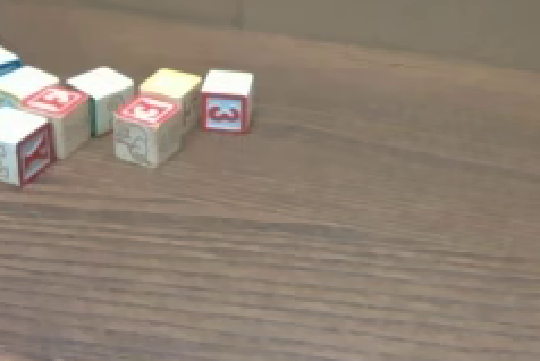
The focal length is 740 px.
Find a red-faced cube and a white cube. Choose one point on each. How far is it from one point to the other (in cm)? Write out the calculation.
Red-faced cube: pixel (228, 85), depth: about 47.5 cm
White cube: pixel (12, 146), depth: about 39.3 cm
Gap in the image plane: about 10.6 cm
Depth gap = 47.5 - 39.3 = 8.2 cm
Distance = sqrt(gap in the image plane^2 + depth gap^2) = sqrt(10.6^2 + 8.2^2) = 13.4 cm
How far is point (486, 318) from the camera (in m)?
0.35
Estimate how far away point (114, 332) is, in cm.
32.2
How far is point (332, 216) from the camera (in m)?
0.41
